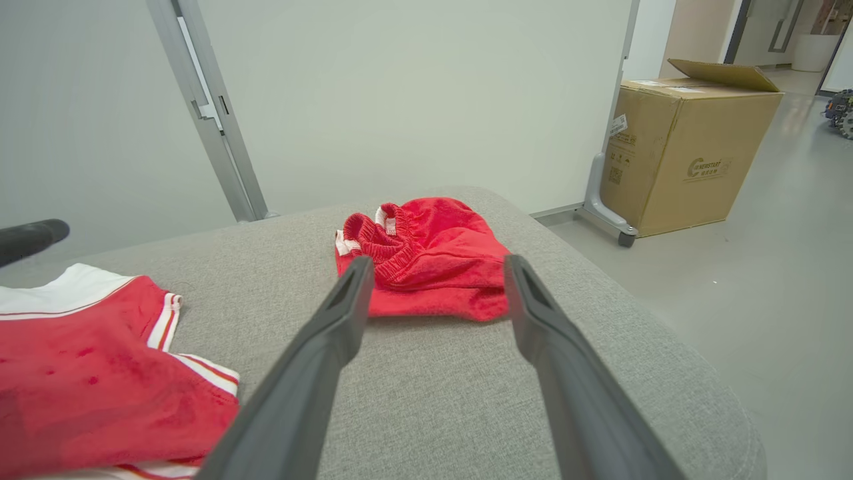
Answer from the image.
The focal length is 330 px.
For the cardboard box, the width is 16.2 in.
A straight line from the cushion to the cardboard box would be 37.7 in long.
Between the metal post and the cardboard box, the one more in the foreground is the metal post.
